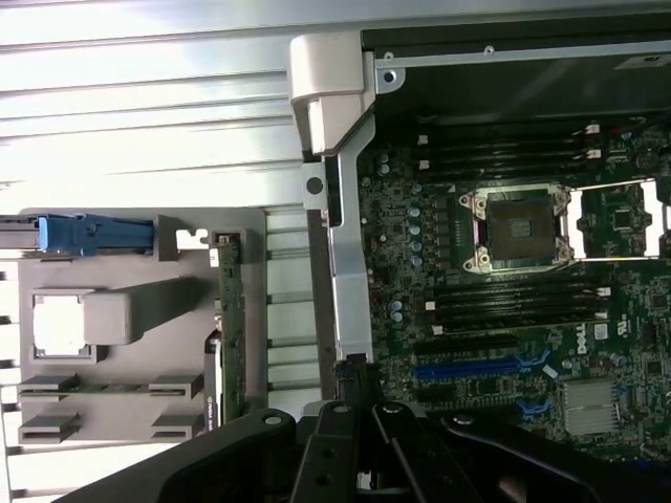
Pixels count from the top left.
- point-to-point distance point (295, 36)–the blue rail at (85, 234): 248 mm.
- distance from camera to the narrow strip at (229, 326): 298 mm.
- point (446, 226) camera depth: 346 mm.
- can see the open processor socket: YES.
